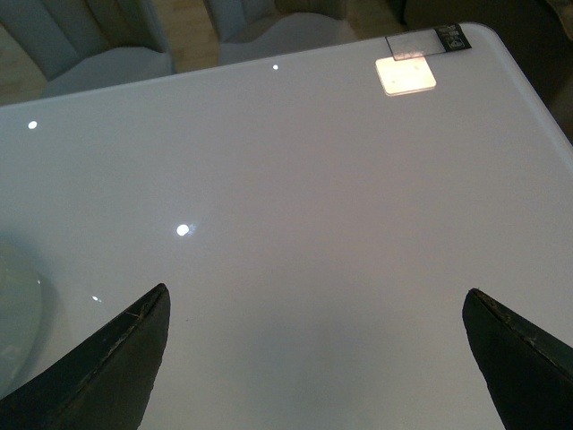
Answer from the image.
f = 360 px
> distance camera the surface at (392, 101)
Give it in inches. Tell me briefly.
In camera coordinates, the surface at (392, 101) has a depth of 23.4 inches.
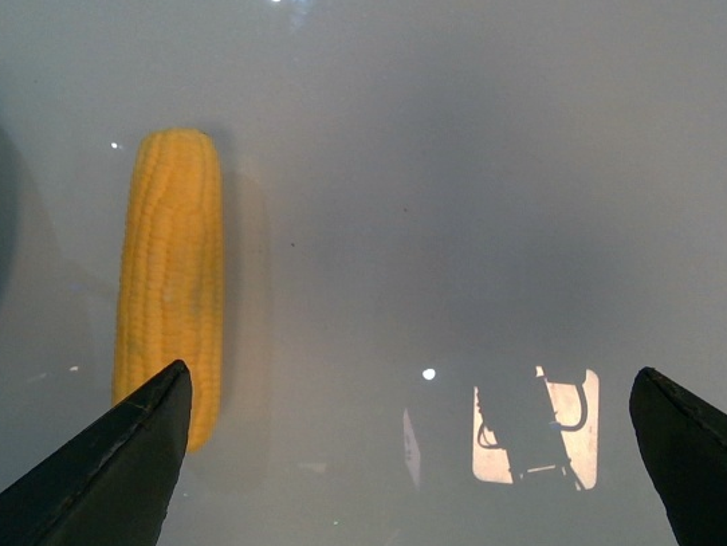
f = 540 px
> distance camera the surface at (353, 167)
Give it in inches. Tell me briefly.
In camera coordinates, the surface at (353, 167) has a depth of 11.0 inches.
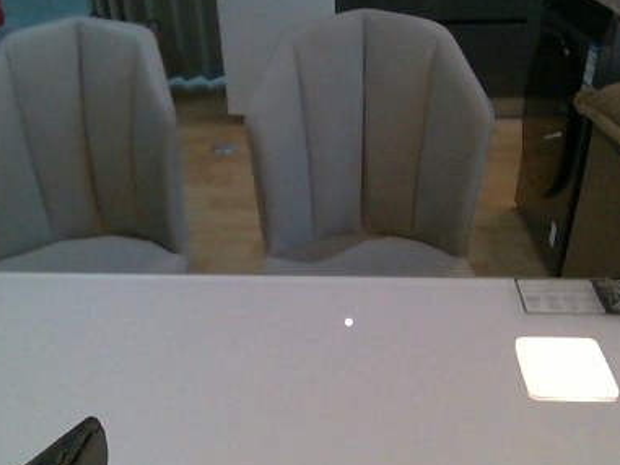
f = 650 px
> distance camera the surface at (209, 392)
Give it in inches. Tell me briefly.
In camera coordinates, the surface at (209, 392) has a depth of 25.0 inches.
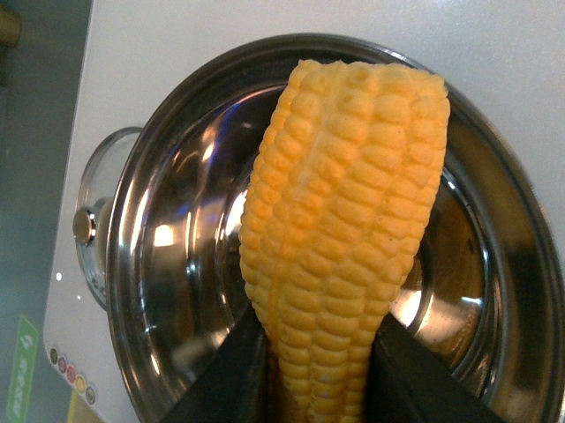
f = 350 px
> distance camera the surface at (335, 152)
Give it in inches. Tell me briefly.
In camera coordinates, the surface at (335, 152) has a depth of 2.7 inches.
